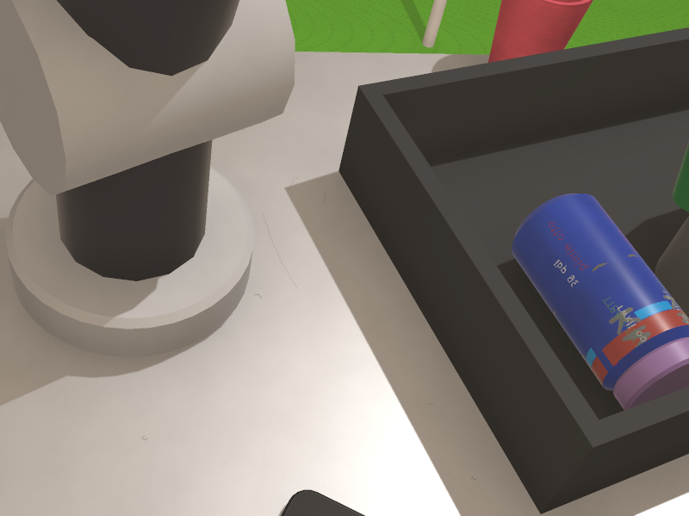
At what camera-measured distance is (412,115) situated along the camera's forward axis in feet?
1.952

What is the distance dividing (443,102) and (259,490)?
0.274m

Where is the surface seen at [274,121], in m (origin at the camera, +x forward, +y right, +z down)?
(0.646, -0.049, -0.095)

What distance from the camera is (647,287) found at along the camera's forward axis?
0.518 m

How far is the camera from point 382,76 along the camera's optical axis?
0.697 metres

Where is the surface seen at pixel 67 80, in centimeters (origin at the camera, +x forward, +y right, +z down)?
(36.4, -10.8, -7.0)

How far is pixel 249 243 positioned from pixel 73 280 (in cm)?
9.9

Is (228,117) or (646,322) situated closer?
(228,117)

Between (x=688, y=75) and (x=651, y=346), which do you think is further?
(x=688, y=75)

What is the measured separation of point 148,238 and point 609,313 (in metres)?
0.253

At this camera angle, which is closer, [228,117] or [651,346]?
[228,117]

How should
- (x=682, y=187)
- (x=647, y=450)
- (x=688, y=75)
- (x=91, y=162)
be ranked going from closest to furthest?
(x=91, y=162) → (x=647, y=450) → (x=682, y=187) → (x=688, y=75)

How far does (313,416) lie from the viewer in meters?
0.504

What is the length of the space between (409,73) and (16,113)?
357 mm

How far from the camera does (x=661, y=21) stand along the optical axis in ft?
7.976

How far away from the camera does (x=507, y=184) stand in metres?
0.641

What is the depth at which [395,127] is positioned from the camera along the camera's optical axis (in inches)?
21.67

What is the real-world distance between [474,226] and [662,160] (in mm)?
174

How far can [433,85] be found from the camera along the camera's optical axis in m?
0.581

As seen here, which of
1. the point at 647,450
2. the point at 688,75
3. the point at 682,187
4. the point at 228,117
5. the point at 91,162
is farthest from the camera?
the point at 688,75

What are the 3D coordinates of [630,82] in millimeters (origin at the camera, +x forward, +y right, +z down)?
(673, 207, -127)

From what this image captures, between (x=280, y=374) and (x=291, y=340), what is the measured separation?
24mm

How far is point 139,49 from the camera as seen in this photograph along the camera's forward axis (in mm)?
367
